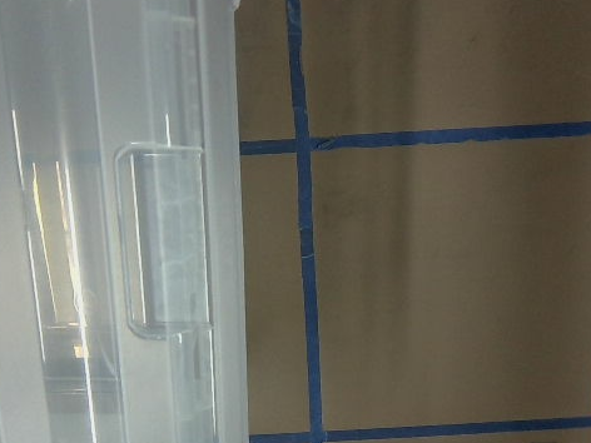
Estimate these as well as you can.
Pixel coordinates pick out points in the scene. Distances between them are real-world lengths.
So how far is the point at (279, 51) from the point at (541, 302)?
10.9 inches
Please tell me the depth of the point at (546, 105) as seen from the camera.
16.7 inches
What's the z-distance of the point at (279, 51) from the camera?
16.3 inches
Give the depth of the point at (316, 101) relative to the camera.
16.6 inches
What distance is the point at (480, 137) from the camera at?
16.8 inches
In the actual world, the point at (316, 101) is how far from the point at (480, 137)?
4.8 inches
